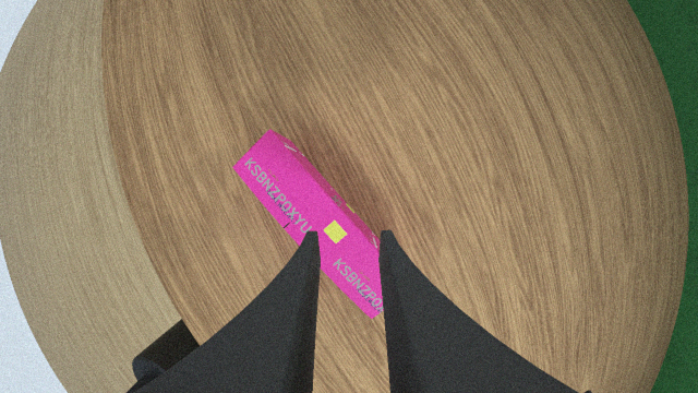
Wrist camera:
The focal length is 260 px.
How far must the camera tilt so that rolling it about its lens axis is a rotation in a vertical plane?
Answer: 86°
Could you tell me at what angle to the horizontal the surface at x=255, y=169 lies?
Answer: 0°
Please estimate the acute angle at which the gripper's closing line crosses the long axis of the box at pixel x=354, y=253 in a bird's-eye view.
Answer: 49°
